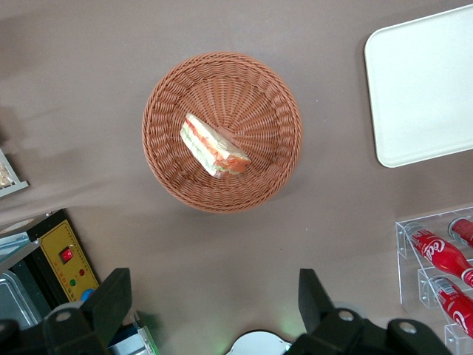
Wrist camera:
<question>What's the vertical misalignment between the gripper heading and the basket at <222, 131>, seen in the wrist cam, in centimeters? Round it. Say it as you would aloud.</question>
<answer>Up eight centimetres.</answer>
<question>What's the approach-axis offset to the basket at <222, 131> from the fingertips, in centimeters? Round it. Say it as you would aloud.</question>
<answer>Forty-two centimetres.</answer>
